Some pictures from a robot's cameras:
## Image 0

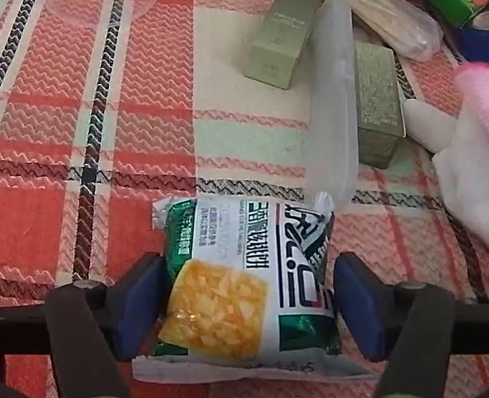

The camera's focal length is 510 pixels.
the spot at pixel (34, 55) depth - 22 centimeters.
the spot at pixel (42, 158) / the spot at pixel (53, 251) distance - 4 centimeters.
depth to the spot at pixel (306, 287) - 13 centimeters.
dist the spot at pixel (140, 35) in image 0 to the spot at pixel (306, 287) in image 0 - 17 centimeters.
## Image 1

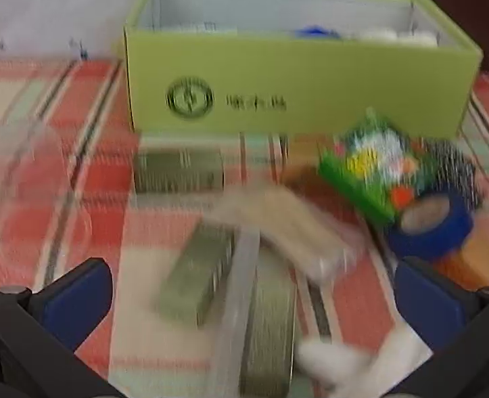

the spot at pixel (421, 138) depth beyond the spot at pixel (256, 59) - 6 centimeters.
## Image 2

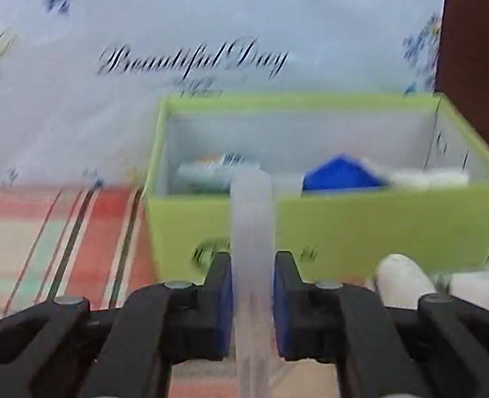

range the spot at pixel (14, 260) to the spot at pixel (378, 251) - 30 centimeters.
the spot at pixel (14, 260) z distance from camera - 40 centimeters.
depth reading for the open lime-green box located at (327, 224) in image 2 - 36 centimeters.
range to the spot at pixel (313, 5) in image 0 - 25 centimeters.
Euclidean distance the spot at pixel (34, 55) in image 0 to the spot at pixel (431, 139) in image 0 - 19 centimeters.
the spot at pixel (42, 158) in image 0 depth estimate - 19 centimeters.
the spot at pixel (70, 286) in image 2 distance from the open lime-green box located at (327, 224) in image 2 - 21 centimeters.
